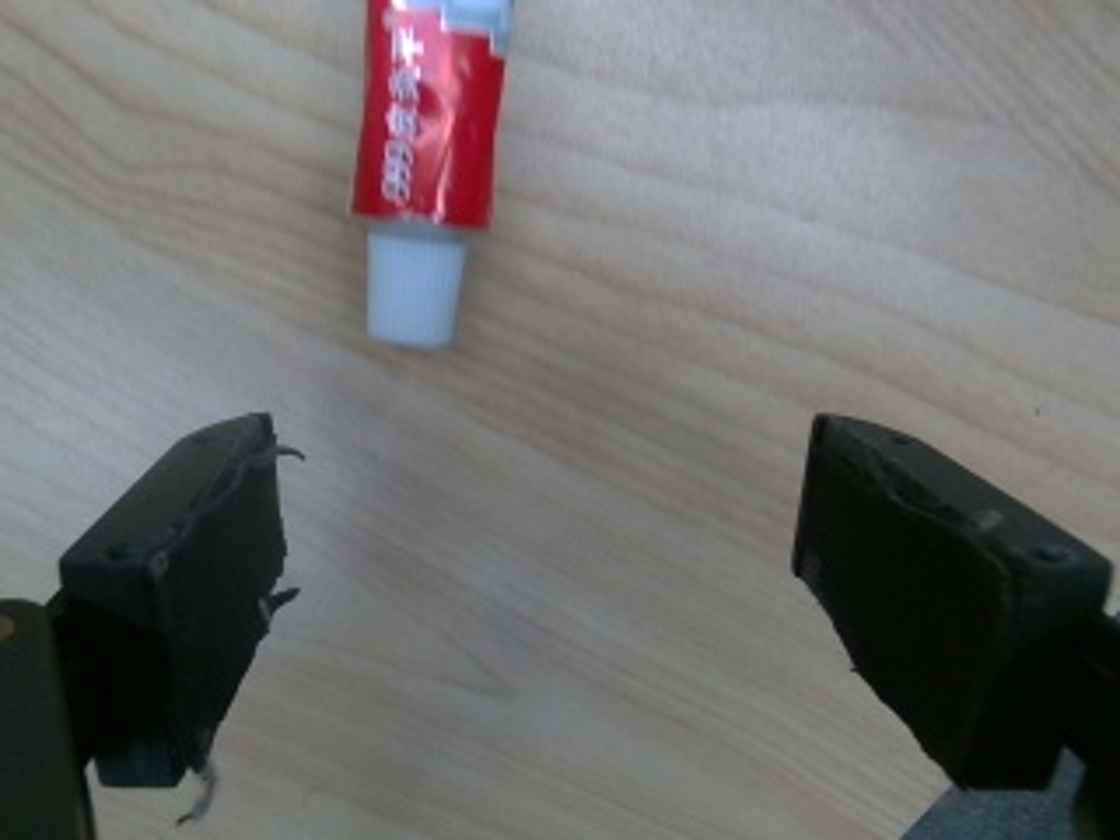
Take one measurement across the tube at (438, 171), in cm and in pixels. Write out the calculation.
Physical size ~ 1.8 cm
Opposite edges: (358, 164), (491, 176)
Apparent size = sqrt((491 - 358)**2 + (176 - 164)**2) = 134 px
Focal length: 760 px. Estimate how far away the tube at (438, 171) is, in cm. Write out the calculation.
Depth = focal length * physical size / apparent size = 760 * 1.8 / 134 = 10.2 cm
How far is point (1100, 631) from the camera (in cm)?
6.5
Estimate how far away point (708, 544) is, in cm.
14.6
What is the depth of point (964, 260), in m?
0.130
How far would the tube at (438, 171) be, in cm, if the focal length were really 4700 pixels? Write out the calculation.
Depth = focal length * physical size / apparent size = 4700 * 1.8 / 134 = 63.1 cm
